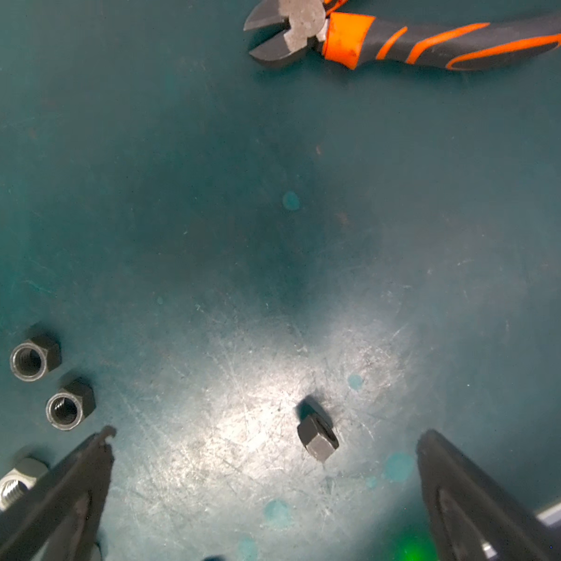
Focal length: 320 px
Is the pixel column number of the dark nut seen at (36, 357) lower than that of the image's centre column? yes
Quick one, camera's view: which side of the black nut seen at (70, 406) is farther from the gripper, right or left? left
